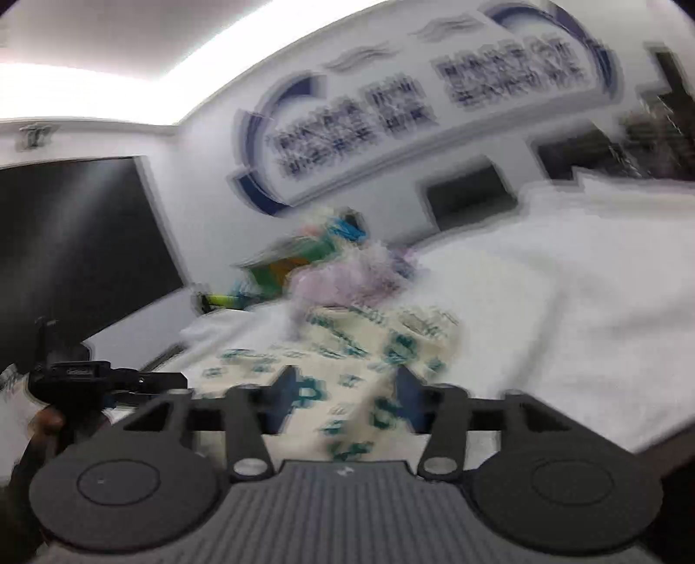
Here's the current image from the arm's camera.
Could you estimate how far the large black screen at (78, 242) is from the camera in centimetres?
177
depth of the spot at (415, 110)
I need it in centimetres.
241
I'm trying to figure out if the spot at (284, 270) or the spot at (415, 410) is closer to the camera. Which?
spot at (415, 410)
Say whether the spot at (405, 28) sits closer to the lens than the spot at (202, 256) does. Answer yes or no.
Yes.
Checking: how far is the spot at (531, 47) from my camera right now in centimetres?
191
